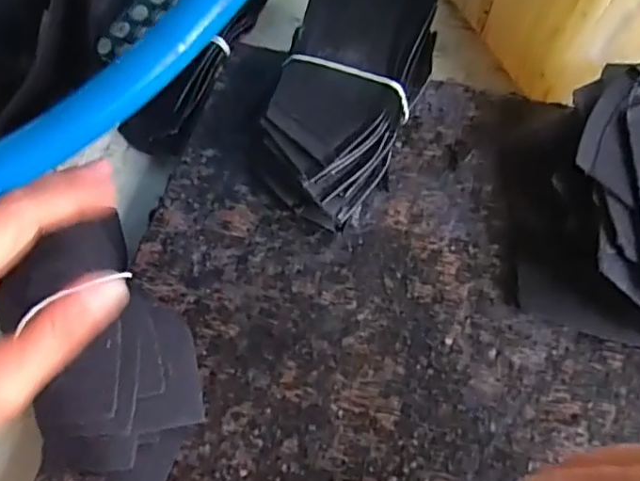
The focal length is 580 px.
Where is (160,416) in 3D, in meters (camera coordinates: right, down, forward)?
(-0.074, 0.081, 0.270)

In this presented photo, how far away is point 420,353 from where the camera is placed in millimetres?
288

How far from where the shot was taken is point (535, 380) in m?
0.280

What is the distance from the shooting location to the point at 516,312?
294 mm

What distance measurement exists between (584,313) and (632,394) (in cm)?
4.1

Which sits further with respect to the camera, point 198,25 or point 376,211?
point 376,211

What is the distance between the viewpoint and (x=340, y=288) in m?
0.302

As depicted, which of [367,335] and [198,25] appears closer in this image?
[198,25]

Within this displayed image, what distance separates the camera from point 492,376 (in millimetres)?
282

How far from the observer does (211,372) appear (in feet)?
0.942

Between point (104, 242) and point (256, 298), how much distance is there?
0.281ft

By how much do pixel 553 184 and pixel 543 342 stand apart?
81 mm

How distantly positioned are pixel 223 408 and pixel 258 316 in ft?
0.157

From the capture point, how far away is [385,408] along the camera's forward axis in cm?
27.8

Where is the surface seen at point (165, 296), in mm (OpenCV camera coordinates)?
(-81, 29, 304)

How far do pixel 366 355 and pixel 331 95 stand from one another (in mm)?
136

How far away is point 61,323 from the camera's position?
230mm

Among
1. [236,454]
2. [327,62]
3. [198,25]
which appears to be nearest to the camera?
[198,25]

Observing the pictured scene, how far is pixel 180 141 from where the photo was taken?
1.134 feet

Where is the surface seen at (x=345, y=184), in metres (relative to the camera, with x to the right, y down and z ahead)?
(0.013, -0.029, 0.294)

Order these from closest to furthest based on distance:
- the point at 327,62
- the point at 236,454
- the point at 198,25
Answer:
the point at 198,25 < the point at 236,454 < the point at 327,62

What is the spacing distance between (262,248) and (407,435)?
11.9cm

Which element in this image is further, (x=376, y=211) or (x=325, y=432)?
(x=376, y=211)
